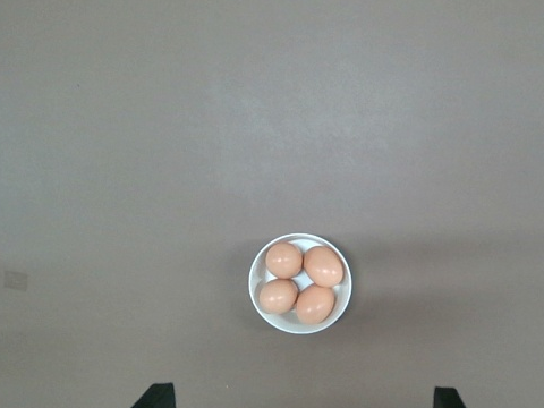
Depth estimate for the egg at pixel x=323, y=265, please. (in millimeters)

Roughly 503 mm.

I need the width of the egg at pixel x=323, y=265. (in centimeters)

My estimate is 3.9 cm.

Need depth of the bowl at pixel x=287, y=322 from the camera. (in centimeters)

Maybe 52.2 cm.

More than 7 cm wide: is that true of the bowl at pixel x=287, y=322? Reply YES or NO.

YES

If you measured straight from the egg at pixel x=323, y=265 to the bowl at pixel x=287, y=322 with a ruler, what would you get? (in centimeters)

Roughly 8.3 cm in a straight line.

